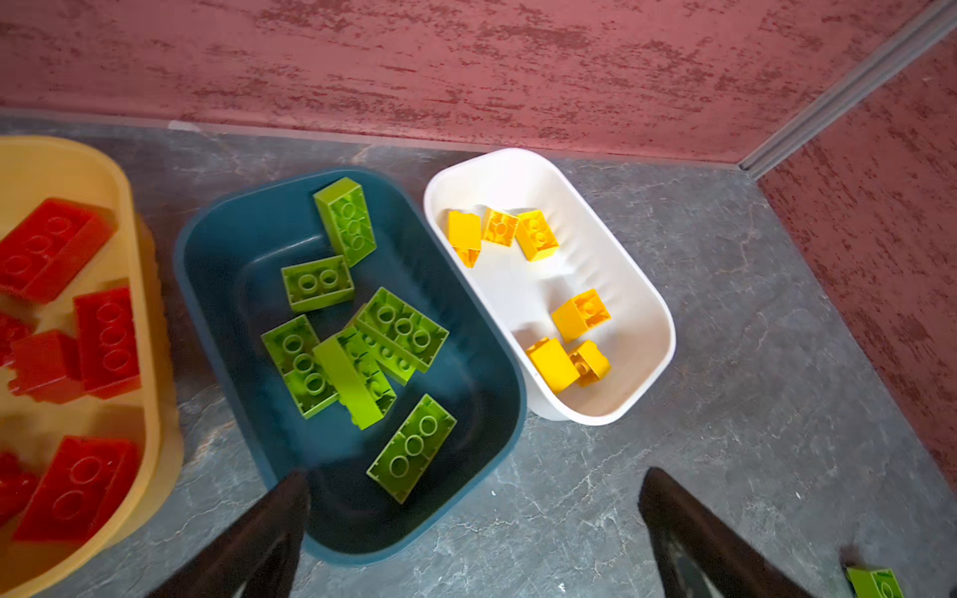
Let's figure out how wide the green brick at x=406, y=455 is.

About 3.2 centimetres.

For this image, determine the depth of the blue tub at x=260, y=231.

About 26.8 centimetres.

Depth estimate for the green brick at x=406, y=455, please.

About 24.3 centimetres.

